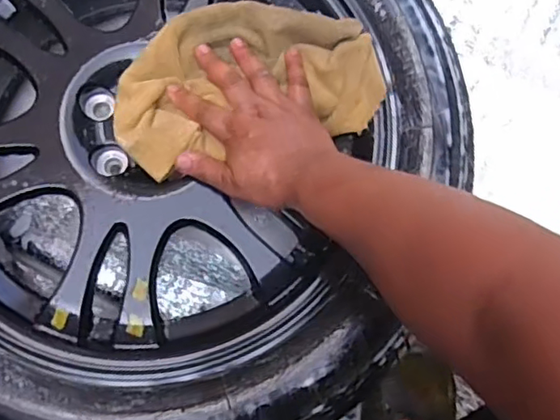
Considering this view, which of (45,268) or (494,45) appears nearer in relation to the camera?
(45,268)

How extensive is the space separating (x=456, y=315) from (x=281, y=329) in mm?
232

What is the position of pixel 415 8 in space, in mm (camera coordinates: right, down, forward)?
(140, -210, 611)

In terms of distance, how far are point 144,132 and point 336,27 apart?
213mm

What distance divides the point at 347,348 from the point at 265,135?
0.20 meters

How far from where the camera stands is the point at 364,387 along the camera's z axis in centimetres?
55.7

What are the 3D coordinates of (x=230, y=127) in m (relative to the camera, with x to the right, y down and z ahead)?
(-0.048, -0.079, 0.554)

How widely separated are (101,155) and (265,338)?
24.5 centimetres

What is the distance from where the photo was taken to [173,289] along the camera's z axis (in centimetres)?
73.0

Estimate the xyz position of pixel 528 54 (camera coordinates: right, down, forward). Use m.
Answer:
(0.355, -0.224, 0.857)

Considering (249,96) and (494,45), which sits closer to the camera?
(249,96)

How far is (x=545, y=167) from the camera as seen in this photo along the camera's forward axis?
0.82 meters

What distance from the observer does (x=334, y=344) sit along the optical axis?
0.54 m

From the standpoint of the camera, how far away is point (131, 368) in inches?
21.23

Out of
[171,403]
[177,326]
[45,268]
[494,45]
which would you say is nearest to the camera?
[171,403]

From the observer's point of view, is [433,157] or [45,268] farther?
[45,268]

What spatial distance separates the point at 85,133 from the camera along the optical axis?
59.9cm

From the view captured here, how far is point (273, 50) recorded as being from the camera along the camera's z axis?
0.59 metres

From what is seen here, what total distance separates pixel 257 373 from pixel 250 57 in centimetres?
30.1

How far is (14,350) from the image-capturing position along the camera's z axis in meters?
0.52

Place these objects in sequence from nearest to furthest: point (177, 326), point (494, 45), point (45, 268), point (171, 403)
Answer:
point (171, 403)
point (177, 326)
point (45, 268)
point (494, 45)

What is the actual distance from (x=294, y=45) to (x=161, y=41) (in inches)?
5.28

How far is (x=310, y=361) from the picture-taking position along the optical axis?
1.763 feet
